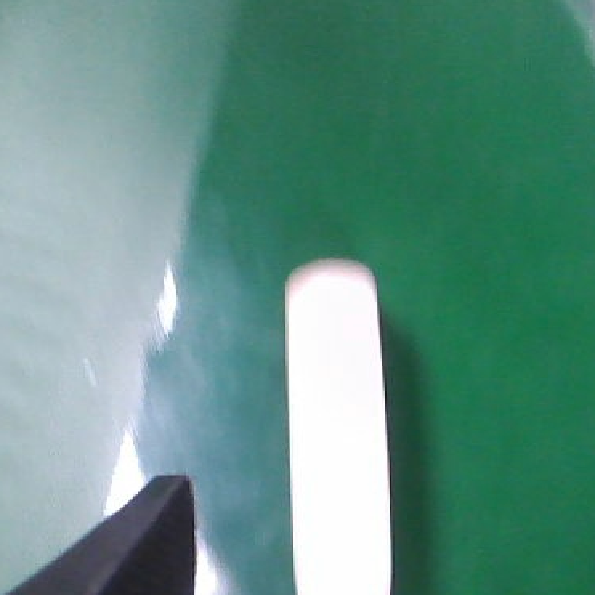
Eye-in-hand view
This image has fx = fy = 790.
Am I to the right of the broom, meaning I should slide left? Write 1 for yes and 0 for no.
1

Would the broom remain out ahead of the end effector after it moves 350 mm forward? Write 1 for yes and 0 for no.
0

